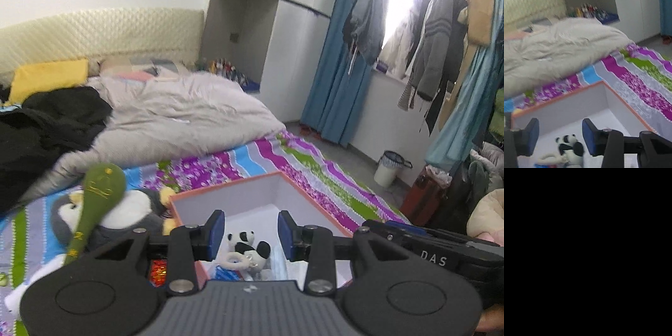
Point (x=545, y=89) or the small panda plush at (x=569, y=144), which one's closer?
the small panda plush at (x=569, y=144)
From this vantage point, how far off is point (x=651, y=42) (centimeters)?
234 cm
Distance from the small panda plush at (x=569, y=144) to point (x=507, y=58) (centimeters)?
82 cm
Give me the range from the camera to point (x=656, y=22). Report lengths in centimeters.
225 cm
